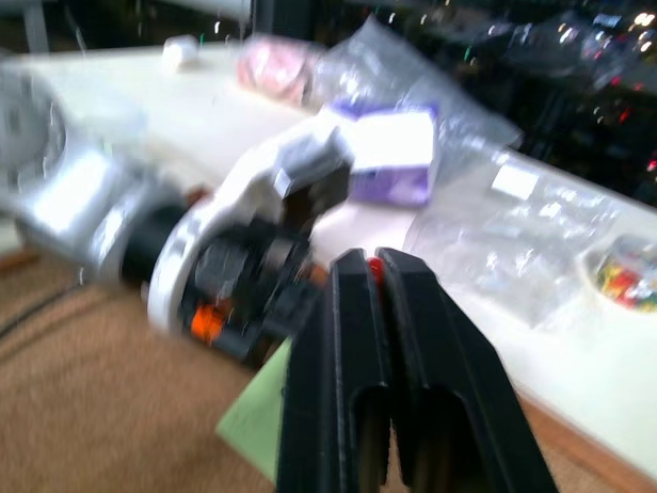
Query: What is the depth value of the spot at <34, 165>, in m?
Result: It's 0.167 m away.
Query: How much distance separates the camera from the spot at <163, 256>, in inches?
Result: 6.4 in.
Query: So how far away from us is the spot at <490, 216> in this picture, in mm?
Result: 422 mm from the camera.
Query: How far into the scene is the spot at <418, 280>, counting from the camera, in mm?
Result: Depth: 79 mm.
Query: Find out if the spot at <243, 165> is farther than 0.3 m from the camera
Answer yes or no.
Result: No.
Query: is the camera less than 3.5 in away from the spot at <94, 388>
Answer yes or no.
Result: No.
